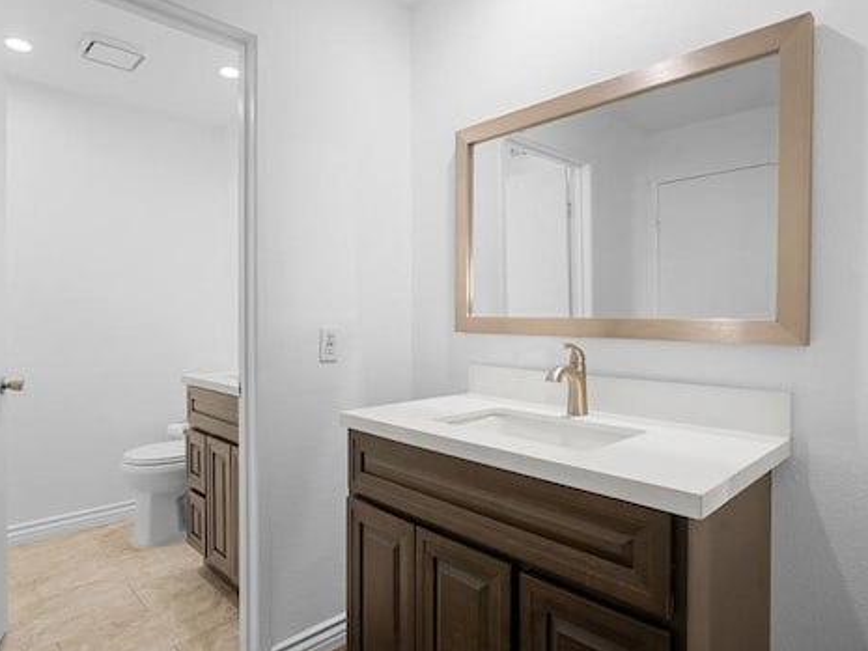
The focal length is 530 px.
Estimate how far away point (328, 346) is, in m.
1.85
